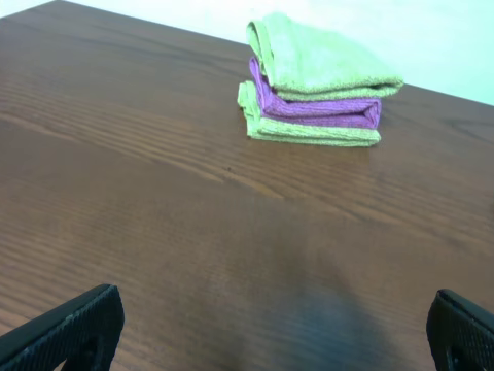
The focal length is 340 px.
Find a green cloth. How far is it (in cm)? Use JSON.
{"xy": [319, 67], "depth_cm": 35.2}
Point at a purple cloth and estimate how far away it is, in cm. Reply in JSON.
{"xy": [354, 112], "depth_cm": 37.5}
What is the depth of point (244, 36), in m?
0.59
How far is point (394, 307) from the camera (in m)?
0.26
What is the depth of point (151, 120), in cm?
38.8
